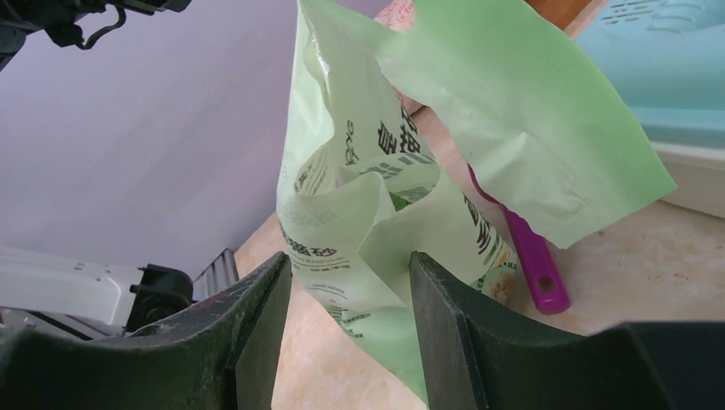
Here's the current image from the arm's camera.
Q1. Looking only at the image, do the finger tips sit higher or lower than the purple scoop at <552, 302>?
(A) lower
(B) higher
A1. B

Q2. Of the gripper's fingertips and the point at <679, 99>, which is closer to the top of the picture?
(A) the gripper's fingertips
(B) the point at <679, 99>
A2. B

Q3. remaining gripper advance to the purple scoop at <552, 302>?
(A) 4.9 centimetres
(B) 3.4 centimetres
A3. B

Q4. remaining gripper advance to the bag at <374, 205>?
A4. 1.1 centimetres.

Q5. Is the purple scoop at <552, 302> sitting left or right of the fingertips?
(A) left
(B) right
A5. B

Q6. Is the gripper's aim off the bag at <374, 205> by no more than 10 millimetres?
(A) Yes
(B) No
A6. B

